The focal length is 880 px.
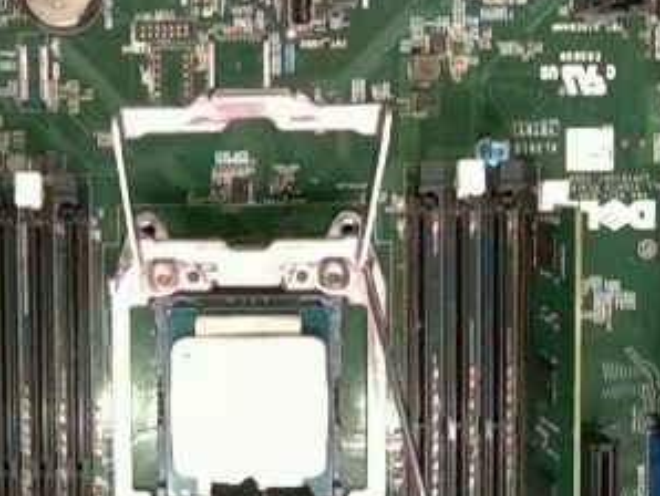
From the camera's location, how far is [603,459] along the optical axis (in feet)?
0.824

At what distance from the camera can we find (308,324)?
0.794 ft

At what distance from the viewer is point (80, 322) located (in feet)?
0.783

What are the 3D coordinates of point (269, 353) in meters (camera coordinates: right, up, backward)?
(-0.017, -0.028, -0.239)

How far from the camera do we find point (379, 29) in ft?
0.793

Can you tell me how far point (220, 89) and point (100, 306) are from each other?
0.069 m

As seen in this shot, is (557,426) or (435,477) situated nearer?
(557,426)

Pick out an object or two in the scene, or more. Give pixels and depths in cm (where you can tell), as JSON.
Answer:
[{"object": "thin wire locking lever", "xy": [406, 417]}, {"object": "cpu cover", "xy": [253, 109], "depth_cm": 23.4}]

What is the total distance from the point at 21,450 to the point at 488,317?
0.443 feet

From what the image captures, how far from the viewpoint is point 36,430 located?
239 millimetres

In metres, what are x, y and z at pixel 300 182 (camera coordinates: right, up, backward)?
(-0.009, 0.018, -0.244)

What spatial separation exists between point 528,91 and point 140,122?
0.107m

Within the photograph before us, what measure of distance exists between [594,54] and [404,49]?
0.172 feet

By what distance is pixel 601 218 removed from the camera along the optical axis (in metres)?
0.254

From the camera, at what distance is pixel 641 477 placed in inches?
10.35

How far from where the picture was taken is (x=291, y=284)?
0.789ft
